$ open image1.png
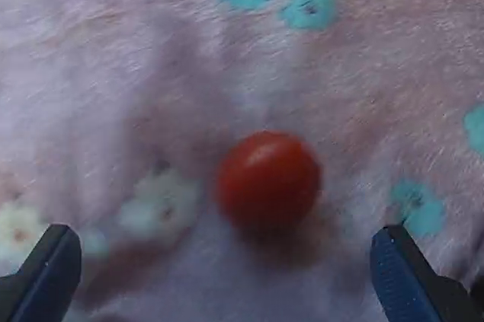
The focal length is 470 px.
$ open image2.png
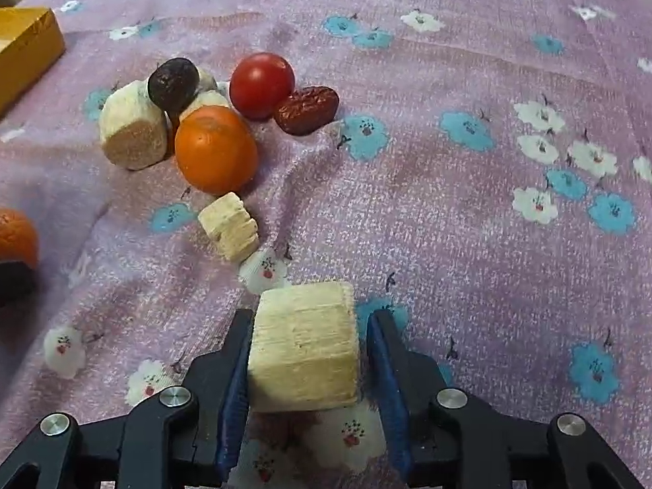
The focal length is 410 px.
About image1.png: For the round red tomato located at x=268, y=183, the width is 2.9 cm.
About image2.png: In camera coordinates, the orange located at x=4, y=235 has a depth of 12.9 cm.
